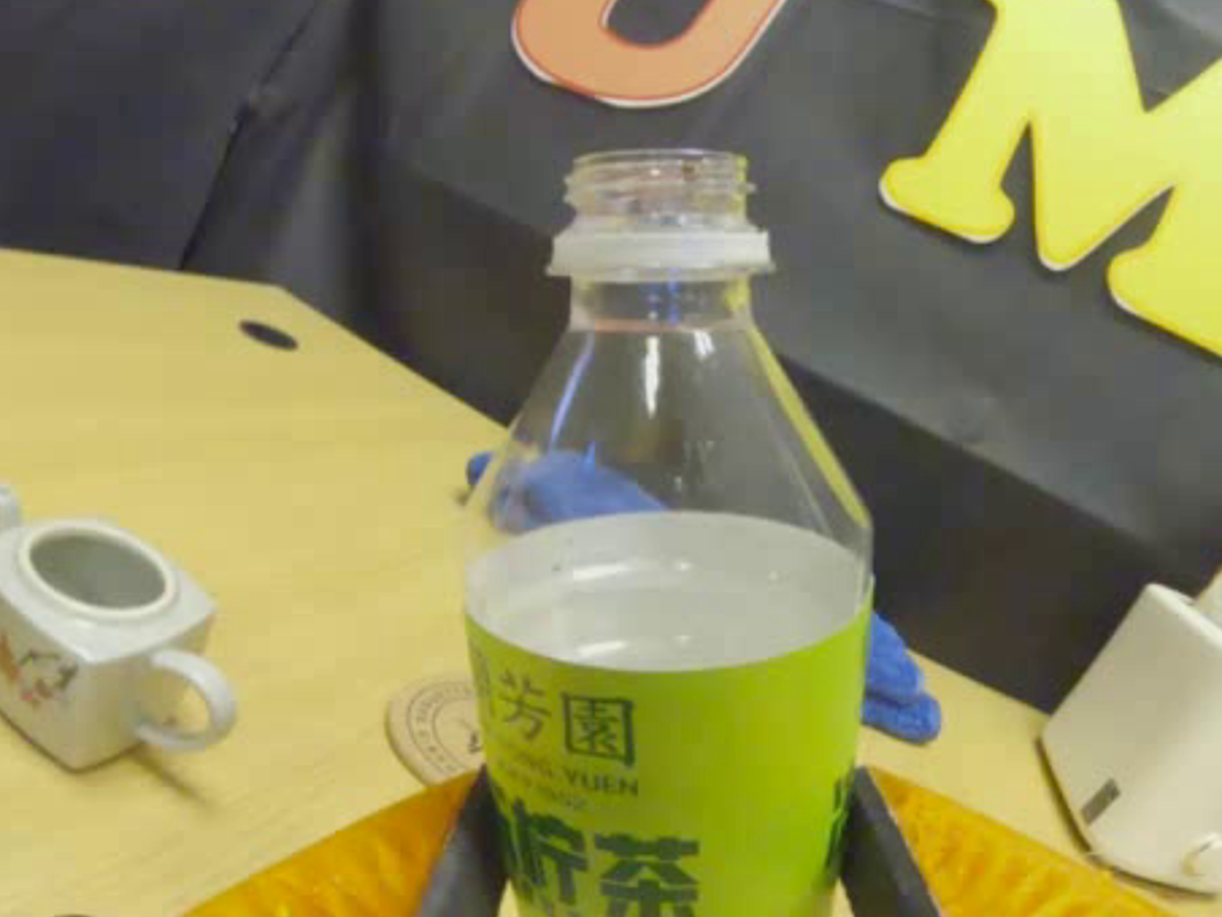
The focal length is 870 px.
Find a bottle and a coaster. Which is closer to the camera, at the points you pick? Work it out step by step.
Bottle: at (674, 534), depth ≈ 11.0 cm
Coaster: at (433, 710), depth ≈ 31.9 cm
Compare the depths: 11.0 < 31.9
Answer: bottle
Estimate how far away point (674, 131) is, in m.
0.82
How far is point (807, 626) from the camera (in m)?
0.11
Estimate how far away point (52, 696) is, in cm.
18.1
